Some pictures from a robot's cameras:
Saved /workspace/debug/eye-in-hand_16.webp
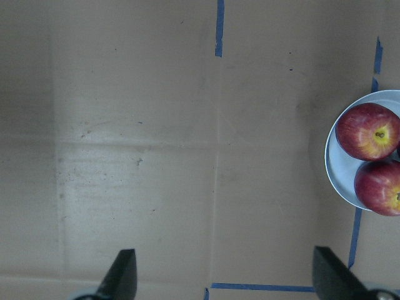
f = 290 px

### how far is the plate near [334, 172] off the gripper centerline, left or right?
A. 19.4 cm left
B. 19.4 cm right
B

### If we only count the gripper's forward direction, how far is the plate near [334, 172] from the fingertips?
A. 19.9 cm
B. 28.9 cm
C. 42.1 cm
B

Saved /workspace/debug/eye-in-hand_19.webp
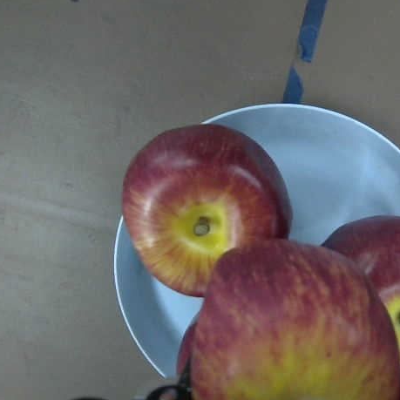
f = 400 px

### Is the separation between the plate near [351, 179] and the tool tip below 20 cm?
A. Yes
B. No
A

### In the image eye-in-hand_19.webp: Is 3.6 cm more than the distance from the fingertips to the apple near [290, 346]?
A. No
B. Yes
A

